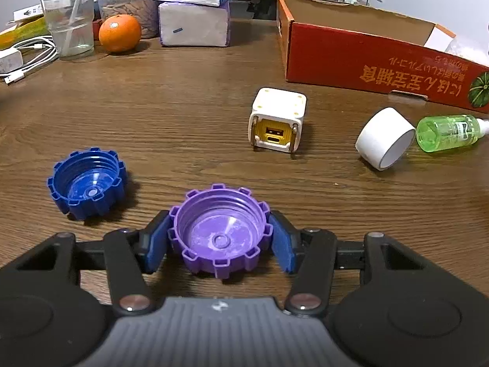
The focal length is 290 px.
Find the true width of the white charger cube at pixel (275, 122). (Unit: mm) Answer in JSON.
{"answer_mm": 38}
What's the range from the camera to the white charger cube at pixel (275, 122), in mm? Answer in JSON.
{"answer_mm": 214}
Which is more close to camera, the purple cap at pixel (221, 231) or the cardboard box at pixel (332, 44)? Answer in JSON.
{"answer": "purple cap"}
